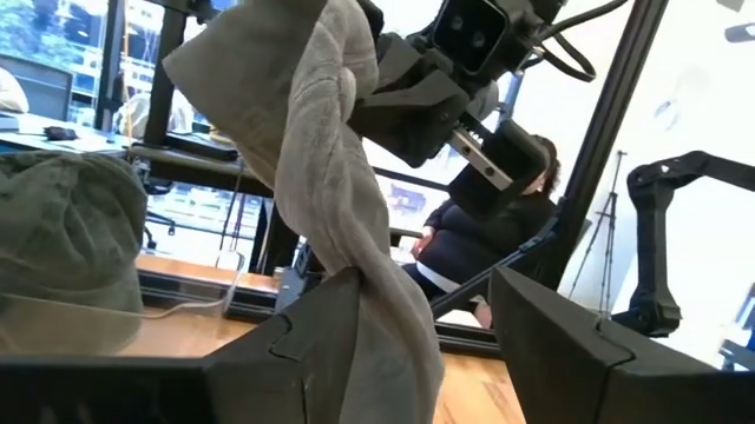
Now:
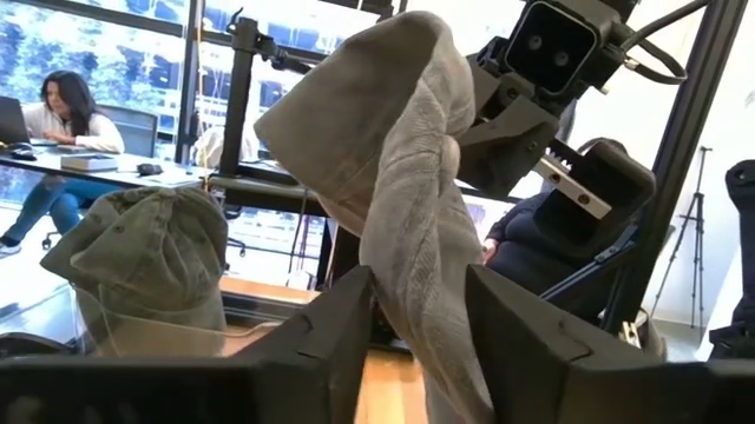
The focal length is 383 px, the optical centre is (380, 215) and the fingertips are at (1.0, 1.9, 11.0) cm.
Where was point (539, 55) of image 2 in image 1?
[460, 36]
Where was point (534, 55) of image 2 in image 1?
[456, 35]
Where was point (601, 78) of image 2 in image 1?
[513, 62]
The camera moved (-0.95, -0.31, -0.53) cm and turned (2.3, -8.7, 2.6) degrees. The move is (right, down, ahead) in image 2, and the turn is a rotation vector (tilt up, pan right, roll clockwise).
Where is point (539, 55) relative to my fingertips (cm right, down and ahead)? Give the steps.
Match in image 1: (460, 36)
Lens distortion: small, but the parallax is too slight for a reliable depth
Depth: about 23.1 cm
Right of the camera: about 9.7 cm
Down from the camera: about -9.8 cm
From the fingertips = (right, down, depth) - fingertips = (9.7, -9.8, 23.1) - (1.0, 1.9, 11.0) = (8.7, -11.7, 12.1) cm
Between the fingers? no
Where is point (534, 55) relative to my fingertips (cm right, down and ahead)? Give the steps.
Match in image 1: (456, 35)
Lens distortion: small, but the parallax is too slight for a reliable depth
Depth: about 23.2 cm
Right of the camera = (x - centre x) * depth / focal length = (534 - 380) * 23.2 / 383 = 9.3 cm
Down from the camera = (y - centre y) * depth / focal length = (55 - 215) * 23.2 / 383 = -9.7 cm
From the fingertips = (right, down, depth) - fingertips = (9.3, -9.7, 23.2) - (1.0, 1.9, 11.0) = (8.3, -11.6, 12.2) cm
Between the fingers? no
